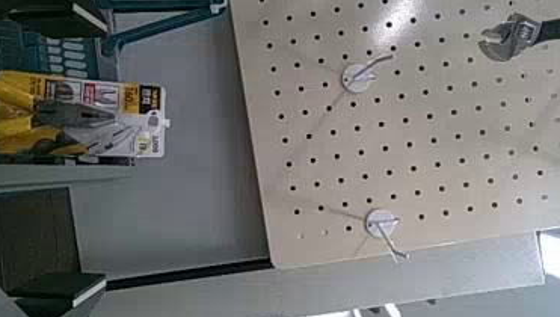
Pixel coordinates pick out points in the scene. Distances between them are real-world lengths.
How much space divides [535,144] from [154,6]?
447mm

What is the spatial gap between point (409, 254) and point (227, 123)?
0.287 m

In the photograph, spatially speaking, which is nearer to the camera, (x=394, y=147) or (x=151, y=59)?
(x=394, y=147)

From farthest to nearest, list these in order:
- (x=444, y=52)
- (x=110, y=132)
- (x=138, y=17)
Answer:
(x=138, y=17)
(x=444, y=52)
(x=110, y=132)

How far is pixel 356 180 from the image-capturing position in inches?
15.48

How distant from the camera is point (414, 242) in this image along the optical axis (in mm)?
394

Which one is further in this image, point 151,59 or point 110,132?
point 151,59

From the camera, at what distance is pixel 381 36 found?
39.3 cm

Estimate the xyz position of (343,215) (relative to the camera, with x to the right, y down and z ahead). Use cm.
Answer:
(7.5, 6.8, 39.3)

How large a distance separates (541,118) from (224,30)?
400 millimetres

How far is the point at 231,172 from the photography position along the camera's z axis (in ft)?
1.391

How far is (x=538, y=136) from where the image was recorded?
0.394 metres

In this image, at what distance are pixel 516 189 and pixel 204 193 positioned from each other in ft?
1.243

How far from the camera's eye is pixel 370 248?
1.289ft

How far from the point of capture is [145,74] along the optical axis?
42.5cm

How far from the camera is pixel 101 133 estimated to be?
22.4 centimetres

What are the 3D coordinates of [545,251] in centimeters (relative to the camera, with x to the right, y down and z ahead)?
(34.2, 12.0, 43.5)
